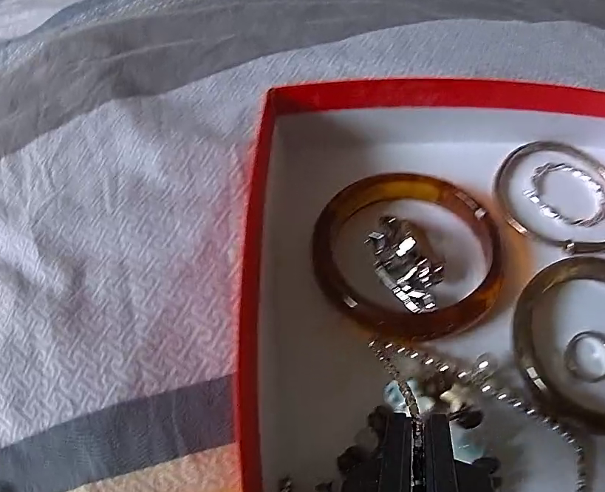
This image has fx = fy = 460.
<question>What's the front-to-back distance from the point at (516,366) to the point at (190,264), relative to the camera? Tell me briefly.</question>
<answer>1.5in more distance.</answer>
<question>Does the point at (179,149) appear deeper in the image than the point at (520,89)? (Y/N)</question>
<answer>Y</answer>
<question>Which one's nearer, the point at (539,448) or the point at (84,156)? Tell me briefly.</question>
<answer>It's the point at (539,448).</answer>
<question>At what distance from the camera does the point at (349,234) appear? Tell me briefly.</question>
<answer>Roughly 7.2in.</answer>
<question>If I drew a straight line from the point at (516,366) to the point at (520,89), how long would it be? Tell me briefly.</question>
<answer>Somewhere around 5.0in.</answer>
